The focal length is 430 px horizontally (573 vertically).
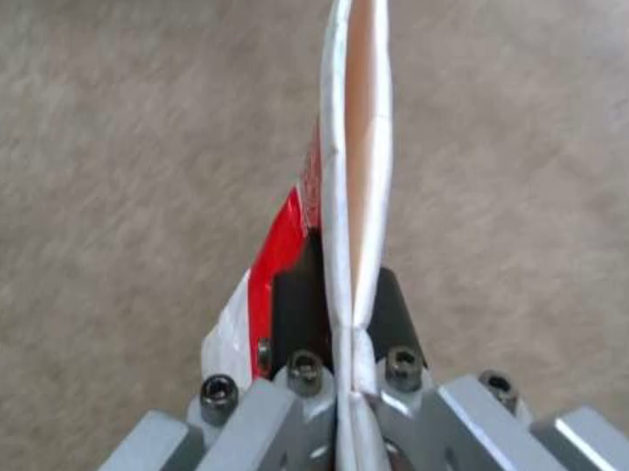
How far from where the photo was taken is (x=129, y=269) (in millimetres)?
225

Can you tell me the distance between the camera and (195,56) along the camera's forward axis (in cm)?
32.9

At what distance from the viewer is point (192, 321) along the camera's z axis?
22.0 cm

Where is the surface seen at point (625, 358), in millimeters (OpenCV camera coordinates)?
(202, 61, 290)

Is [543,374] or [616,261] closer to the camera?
[543,374]

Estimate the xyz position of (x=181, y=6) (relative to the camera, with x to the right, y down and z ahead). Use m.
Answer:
(-0.111, -0.144, 0.357)

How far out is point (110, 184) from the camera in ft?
0.814

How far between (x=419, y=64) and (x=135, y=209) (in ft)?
0.919

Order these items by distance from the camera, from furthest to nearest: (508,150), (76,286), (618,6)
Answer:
(618,6)
(508,150)
(76,286)

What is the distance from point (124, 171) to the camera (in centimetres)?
25.6

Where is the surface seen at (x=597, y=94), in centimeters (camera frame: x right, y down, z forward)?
(29.9, -11.2, 47.8)

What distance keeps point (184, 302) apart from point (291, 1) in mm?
268

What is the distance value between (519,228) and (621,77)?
0.302 m

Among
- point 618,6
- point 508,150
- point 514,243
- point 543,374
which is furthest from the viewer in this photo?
point 618,6

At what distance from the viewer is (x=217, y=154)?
11.22 inches

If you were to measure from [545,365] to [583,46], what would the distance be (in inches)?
15.42

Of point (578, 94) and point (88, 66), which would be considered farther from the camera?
point (578, 94)

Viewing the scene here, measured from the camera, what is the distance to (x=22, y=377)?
0.598 ft

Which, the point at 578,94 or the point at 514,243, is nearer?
the point at 514,243

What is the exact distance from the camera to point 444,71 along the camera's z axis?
0.415m

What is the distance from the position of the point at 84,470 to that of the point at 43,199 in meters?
0.121

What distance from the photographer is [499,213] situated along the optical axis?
331 millimetres

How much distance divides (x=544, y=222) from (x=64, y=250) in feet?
1.086
